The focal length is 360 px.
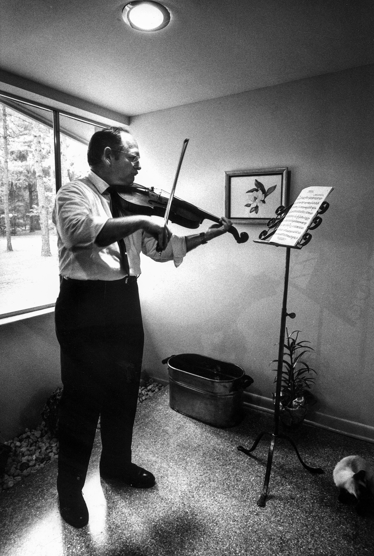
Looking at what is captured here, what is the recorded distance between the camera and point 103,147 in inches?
66.1

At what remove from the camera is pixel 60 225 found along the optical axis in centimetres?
151

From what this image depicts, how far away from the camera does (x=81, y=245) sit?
1.44 metres

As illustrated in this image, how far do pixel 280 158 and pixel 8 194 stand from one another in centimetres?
185

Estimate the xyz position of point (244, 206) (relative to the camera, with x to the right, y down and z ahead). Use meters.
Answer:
(0.42, -0.52, 2.60)

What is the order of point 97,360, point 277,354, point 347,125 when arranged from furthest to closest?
1. point 277,354
2. point 347,125
3. point 97,360

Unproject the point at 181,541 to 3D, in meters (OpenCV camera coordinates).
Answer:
(-0.03, 1.17, 1.60)

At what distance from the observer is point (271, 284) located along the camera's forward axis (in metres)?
2.60

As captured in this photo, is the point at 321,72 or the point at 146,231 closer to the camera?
the point at 146,231

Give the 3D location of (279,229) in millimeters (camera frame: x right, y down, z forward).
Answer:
(465, -245, 1812)

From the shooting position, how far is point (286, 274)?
6.24 feet

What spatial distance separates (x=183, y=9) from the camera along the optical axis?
1525 mm

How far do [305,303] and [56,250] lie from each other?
1.88m

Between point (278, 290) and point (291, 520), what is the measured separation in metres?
1.38

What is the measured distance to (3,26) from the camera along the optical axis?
1.65m

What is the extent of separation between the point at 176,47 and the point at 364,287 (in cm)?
177

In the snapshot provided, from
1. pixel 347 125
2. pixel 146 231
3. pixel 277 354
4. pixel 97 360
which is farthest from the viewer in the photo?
pixel 277 354

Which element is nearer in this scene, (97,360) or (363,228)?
(97,360)

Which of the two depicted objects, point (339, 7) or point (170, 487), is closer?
point (339, 7)

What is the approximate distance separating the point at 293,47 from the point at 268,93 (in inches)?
23.2

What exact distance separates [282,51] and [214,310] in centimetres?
178

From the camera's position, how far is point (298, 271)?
8.16 feet

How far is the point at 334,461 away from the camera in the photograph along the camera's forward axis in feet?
7.02
